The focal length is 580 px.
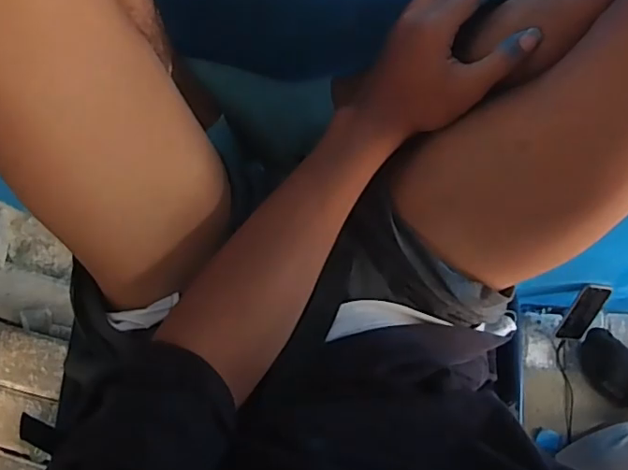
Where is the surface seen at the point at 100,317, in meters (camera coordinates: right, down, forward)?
(-0.154, 0.064, 0.394)

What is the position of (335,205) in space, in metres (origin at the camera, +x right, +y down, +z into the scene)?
(0.015, -0.021, 0.401)

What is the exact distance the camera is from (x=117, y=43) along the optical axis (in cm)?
31.1

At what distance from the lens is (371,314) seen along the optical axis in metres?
0.42

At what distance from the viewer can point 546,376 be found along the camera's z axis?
1088 mm

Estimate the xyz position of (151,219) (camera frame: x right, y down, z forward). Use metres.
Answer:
(-0.104, -0.007, 0.360)

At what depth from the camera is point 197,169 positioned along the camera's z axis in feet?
1.27

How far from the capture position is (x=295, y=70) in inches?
20.28

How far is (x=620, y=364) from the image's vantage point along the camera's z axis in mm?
1068

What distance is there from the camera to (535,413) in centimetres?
108.4

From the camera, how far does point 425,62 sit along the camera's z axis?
0.38 metres

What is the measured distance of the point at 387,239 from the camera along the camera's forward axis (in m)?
0.44
